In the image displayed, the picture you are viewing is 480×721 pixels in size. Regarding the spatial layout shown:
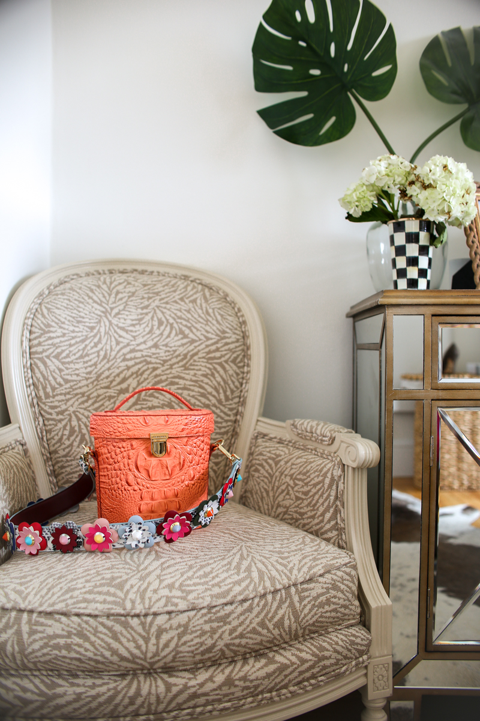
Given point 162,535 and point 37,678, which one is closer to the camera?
point 37,678

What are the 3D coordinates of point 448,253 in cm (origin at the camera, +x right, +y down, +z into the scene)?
(73, -38, 151)

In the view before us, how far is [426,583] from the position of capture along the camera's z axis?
1.01 meters

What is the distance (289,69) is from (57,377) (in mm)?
1206

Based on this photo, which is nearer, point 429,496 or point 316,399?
point 429,496

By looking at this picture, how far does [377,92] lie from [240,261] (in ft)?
2.29

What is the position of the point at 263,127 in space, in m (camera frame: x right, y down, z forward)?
(0.08, -0.81, 1.49)

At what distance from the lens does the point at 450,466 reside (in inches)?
40.6

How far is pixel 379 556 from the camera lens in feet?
3.57

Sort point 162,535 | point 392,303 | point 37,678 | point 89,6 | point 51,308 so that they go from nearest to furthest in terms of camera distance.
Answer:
point 37,678
point 162,535
point 392,303
point 51,308
point 89,6

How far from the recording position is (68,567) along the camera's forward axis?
2.46 feet

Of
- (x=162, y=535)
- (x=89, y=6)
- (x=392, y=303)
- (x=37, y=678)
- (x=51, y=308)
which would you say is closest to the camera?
(x=37, y=678)

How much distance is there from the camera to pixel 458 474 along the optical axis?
1.03 metres

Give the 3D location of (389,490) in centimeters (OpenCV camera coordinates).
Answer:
(36, 31, 102)

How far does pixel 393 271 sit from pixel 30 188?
1.12 metres

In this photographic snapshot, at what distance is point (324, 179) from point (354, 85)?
29cm

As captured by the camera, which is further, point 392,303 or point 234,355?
point 234,355

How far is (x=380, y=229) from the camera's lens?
1.25 m

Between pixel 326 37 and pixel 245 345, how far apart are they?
1.00 meters

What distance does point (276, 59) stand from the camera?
4.51ft

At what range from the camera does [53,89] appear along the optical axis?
1.46 meters

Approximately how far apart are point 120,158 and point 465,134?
118cm

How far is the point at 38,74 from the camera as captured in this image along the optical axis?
137 cm
